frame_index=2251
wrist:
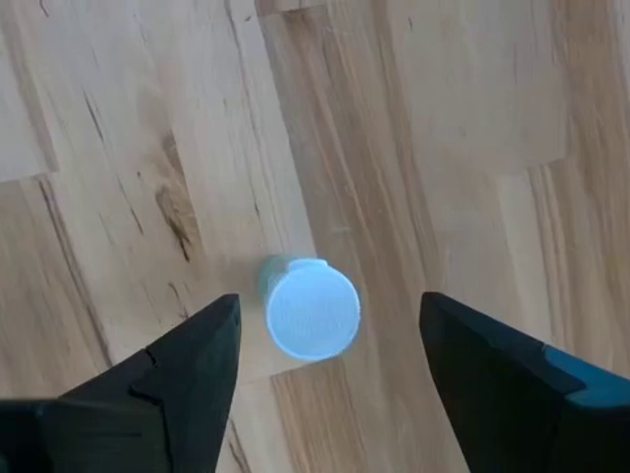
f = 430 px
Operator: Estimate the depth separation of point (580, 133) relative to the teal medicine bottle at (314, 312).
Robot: roughly 8.6 cm
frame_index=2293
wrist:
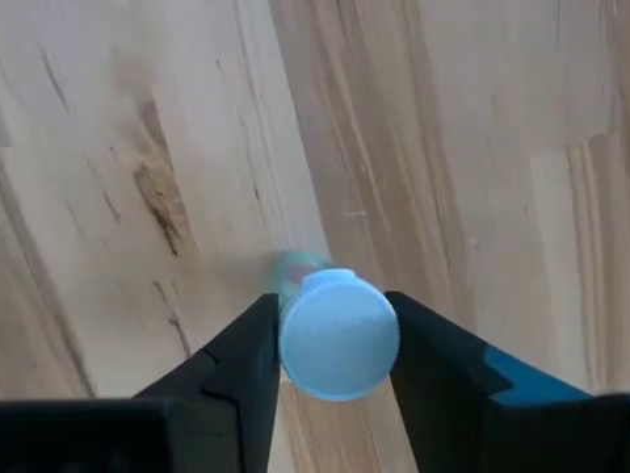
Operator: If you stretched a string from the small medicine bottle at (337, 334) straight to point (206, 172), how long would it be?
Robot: roughly 7.6 cm
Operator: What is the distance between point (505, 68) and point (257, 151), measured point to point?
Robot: roughly 10.0 cm
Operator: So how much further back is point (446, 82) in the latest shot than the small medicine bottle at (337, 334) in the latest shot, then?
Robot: roughly 6.8 cm
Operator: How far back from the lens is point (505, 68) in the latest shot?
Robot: roughly 16.3 cm
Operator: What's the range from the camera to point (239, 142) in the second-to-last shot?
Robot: roughly 16.9 cm
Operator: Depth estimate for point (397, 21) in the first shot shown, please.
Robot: roughly 18.1 cm
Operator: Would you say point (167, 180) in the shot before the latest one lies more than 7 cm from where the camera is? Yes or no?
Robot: yes
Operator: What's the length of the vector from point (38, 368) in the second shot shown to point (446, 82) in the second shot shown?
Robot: roughly 17.0 cm
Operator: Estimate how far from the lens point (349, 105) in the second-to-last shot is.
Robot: roughly 17.8 cm
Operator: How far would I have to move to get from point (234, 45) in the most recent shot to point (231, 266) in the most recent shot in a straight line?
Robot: roughly 7.2 cm
